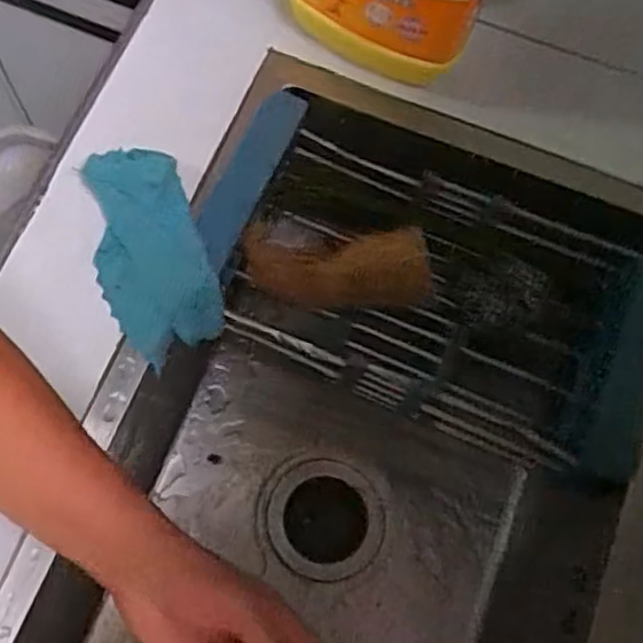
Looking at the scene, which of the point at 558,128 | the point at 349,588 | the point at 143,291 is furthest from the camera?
the point at 349,588

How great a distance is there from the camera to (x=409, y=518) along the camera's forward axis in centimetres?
68.4

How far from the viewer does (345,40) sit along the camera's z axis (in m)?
0.59

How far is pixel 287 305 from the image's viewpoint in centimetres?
63.1

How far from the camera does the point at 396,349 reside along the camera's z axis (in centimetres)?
63.5

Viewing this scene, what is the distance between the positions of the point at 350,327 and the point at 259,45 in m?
0.25

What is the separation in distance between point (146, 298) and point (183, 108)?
0.565 ft

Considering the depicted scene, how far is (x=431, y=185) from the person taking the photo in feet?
2.05

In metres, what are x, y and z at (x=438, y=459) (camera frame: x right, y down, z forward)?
(0.110, 0.131, 0.689)

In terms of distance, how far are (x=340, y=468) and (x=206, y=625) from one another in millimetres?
323

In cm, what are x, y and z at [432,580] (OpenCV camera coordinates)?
(10.1, 23.8, 66.3)

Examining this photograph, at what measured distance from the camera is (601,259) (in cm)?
61.4

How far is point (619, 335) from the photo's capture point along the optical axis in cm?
61.3

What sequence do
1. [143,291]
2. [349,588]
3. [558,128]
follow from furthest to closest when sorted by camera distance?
[349,588], [558,128], [143,291]

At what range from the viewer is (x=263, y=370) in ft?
2.36

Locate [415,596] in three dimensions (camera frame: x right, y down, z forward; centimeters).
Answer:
(8.6, 25.2, 66.0)

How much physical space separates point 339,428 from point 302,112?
0.30 m

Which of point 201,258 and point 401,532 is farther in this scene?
point 401,532

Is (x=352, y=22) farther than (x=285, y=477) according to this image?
No

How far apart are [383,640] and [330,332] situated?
0.28m

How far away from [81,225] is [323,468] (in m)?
0.32

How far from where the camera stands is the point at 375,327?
0.63 metres
